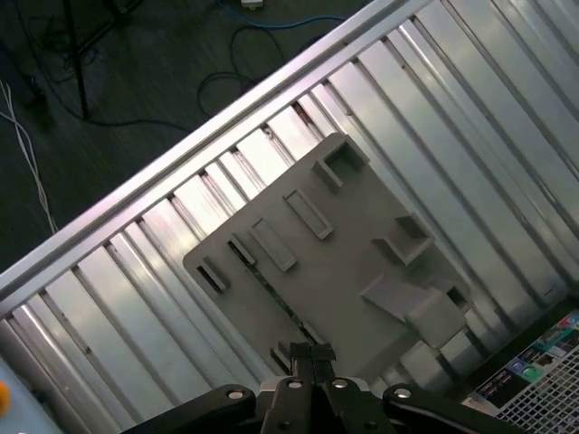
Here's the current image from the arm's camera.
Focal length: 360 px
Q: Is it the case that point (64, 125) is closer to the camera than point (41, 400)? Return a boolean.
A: false
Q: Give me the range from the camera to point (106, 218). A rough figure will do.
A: 14 in
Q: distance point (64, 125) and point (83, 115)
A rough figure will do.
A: 3 in
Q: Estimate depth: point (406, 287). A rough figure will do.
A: 11 in
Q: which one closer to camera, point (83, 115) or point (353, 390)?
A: point (353, 390)
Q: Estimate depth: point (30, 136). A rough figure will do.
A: 46 in
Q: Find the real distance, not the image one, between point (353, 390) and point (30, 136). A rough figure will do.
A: 56 in
